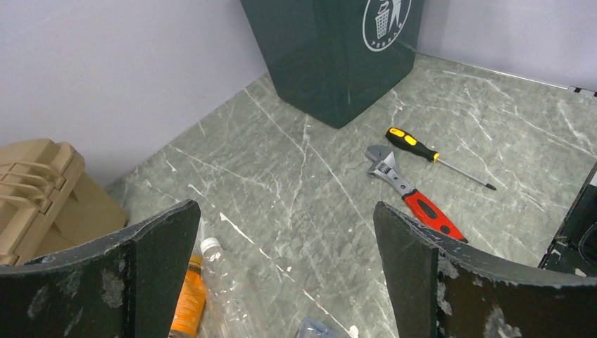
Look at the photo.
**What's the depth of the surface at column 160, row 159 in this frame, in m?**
Seen from the camera, the surface at column 160, row 159 lies at a depth of 0.688 m.

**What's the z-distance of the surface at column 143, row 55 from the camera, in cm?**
Seen from the camera, the surface at column 143, row 55 lies at a depth of 60.7 cm.

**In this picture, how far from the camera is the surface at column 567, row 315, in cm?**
The distance from the camera to the surface at column 567, row 315 is 4.7 cm.

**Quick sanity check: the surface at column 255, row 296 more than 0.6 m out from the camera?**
no

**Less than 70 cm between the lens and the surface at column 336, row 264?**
yes

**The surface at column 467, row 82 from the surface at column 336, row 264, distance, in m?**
As the crow flies, the surface at column 467, row 82 to the surface at column 336, row 264 is 0.482 m.

